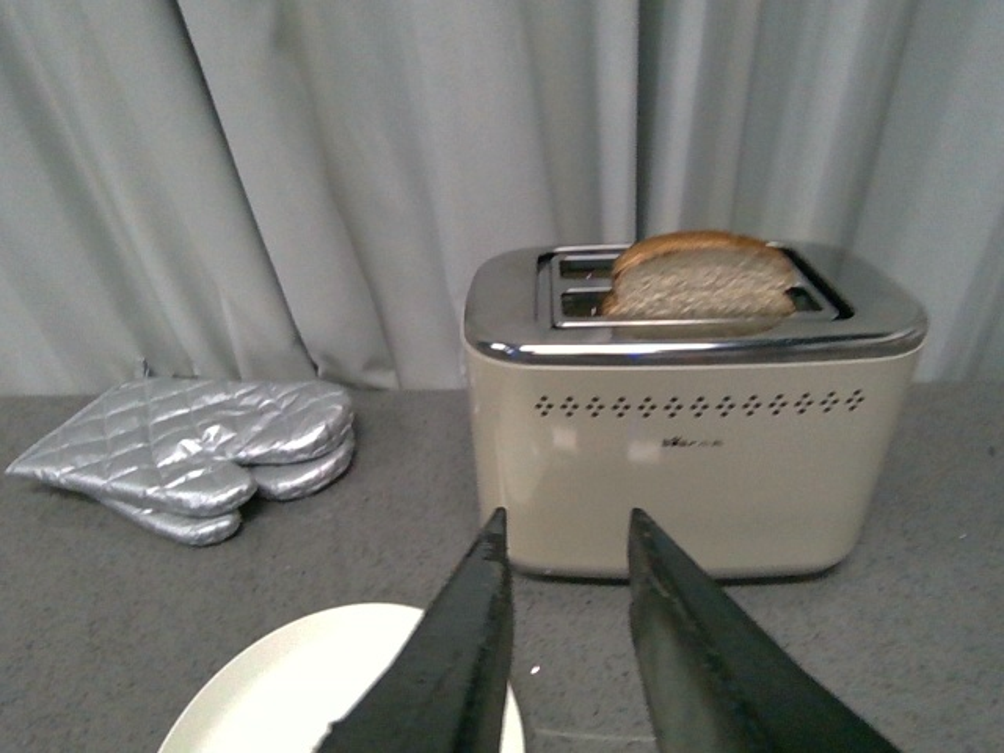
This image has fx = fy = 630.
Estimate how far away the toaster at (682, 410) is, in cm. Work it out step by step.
Physical size: about 23.1 cm
Endpoints: (471, 410), (899, 410)
Size in pixels = 899 - 471 = 428 px
Distance = focal length * physical size / size in pixels = 630 * 23.1 / 428 = 34.0 cm
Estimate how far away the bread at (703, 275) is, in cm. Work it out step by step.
Physical size: about 9.7 cm
Endpoints: (612, 275), (794, 275)
Size in pixels = 794 - 612 = 182 px
Distance = focal length * physical size / size in pixels = 630 * 9.7 / 182 = 33.6 cm
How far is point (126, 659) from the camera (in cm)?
37.7
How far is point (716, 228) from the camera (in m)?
0.58
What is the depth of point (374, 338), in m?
0.60
